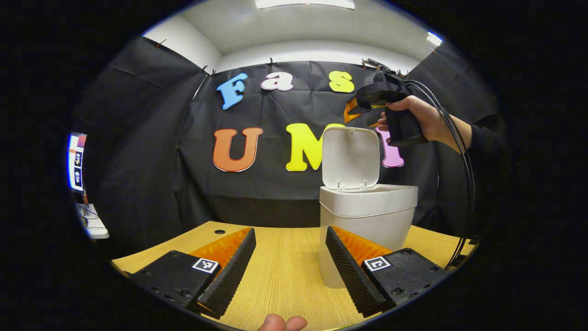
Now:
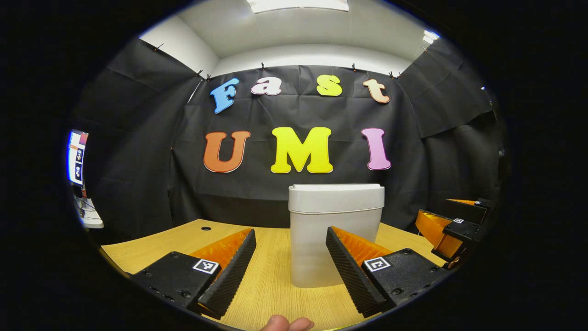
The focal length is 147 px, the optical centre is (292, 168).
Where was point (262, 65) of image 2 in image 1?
[270, 60]
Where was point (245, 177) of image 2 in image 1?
[259, 176]
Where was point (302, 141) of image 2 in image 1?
[318, 138]
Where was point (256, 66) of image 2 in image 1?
[264, 61]
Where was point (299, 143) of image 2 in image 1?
[315, 140]
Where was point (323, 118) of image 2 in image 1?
[338, 114]
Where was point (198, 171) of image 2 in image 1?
[207, 170]
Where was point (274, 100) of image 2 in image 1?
[286, 96]
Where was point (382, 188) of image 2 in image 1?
[415, 188]
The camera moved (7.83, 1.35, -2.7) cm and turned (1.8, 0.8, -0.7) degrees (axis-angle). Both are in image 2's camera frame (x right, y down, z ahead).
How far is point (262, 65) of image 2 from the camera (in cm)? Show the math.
Same point in image 1: (270, 60)
Lens distortion: too large to triangulate
Estimated depth: about 94.7 cm
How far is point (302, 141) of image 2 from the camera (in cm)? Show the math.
Same point in image 1: (318, 138)
Lens distortion: small
With the camera's turn undone = (318, 138) rotated by (-1.8, -0.8, 0.7) degrees = (316, 143)
Disparity in x = 316 - 302 = 14 px
Pixels from centre = 316 - 292 = 24 px
Depth = (focal length * move right - pixels from centre * move ahead) / disparity = (147 * 7.83 - 24 * (-2.7)) / 14 = (1151.01 - (-64.8)) / 14 = 1215.81 / 14 = 86.8 cm
